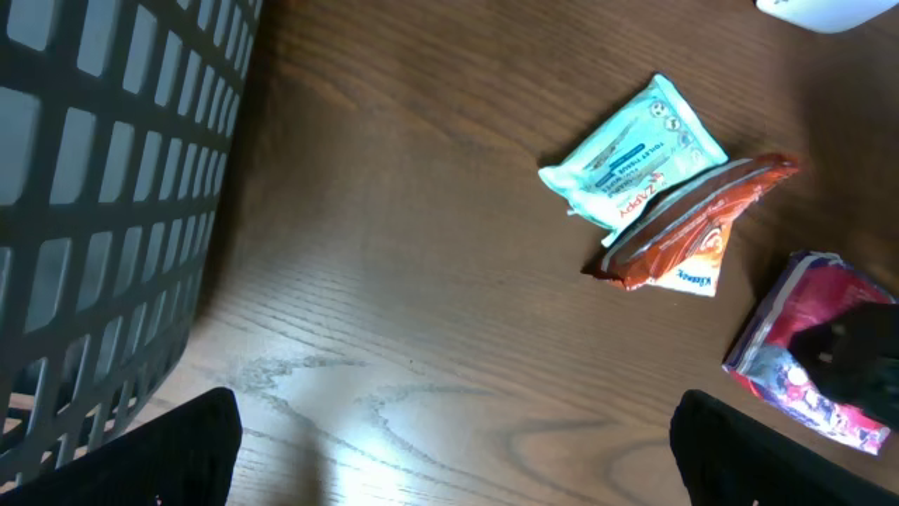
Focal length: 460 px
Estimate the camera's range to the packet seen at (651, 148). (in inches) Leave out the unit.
13.3
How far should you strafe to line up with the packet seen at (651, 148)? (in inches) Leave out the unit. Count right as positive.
5.8
